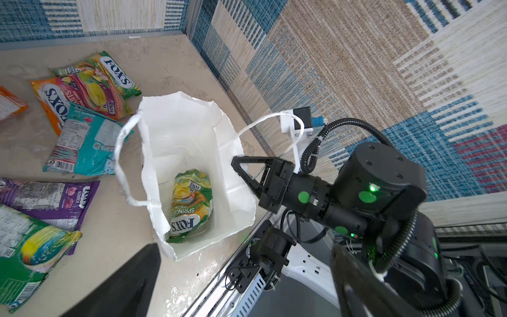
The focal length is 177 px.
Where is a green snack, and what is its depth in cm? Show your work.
Pixel: (192, 203)
Edges: (171, 204), (212, 209)
Size in pixels = sqrt((212 - 171)**2 + (209 - 204)**2) = 41 px
Actual size ~ 9.7 cm
Depth = focal length * actual size / size in pixels = 177 * 9.7 / 41 = 41.9 cm
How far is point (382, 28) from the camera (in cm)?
37.0
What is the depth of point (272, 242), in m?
0.424
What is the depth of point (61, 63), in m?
0.461
